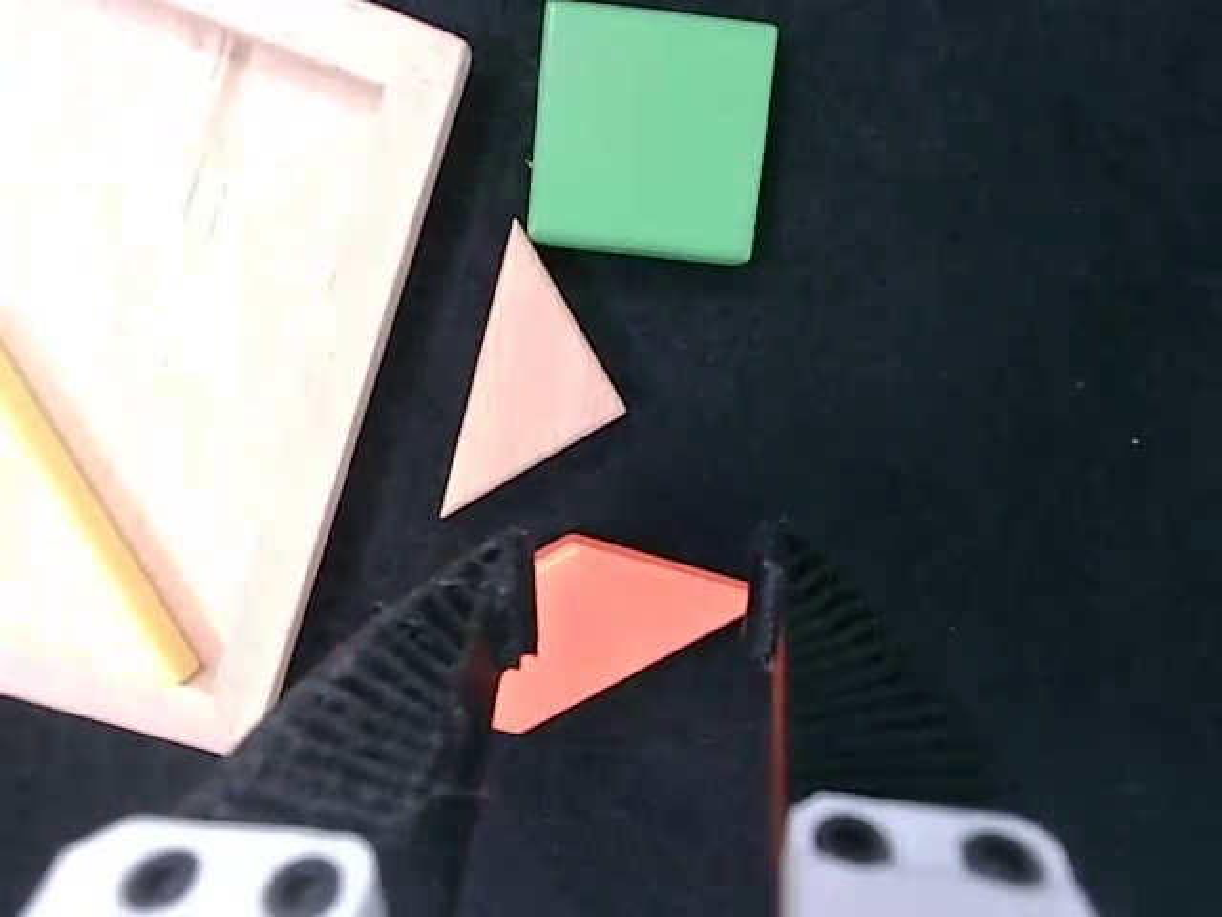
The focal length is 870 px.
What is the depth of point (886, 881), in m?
0.072
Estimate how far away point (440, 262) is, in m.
0.143
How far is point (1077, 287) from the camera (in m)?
0.153
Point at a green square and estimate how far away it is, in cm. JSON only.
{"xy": [655, 132], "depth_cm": 13.5}
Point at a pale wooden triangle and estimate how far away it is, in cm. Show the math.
Pixel: (526, 375)
Edges: (476, 368), (623, 404)
Size in pixels = √((623 - 476)² + (404 - 368)²) = 151 px
Real size ≈ 2.4 cm
Distance = focal length × real size / size in pixels = 870 × 2.4 / 151 = 13.8 cm
